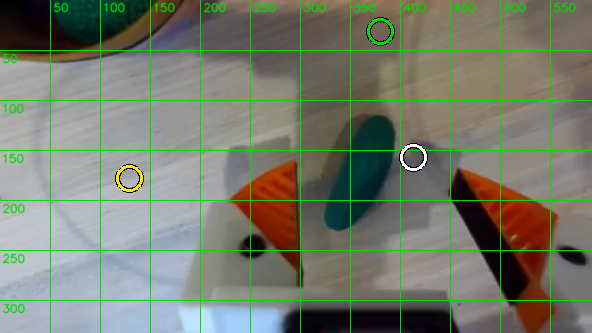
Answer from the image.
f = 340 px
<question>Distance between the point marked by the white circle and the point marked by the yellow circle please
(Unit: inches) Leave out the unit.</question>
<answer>8.4</answer>
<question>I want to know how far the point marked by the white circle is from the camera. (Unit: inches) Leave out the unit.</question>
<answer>10.3</answer>
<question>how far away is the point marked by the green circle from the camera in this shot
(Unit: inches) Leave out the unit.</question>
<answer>9.2</answer>
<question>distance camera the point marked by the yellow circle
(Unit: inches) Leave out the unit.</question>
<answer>9.7</answer>
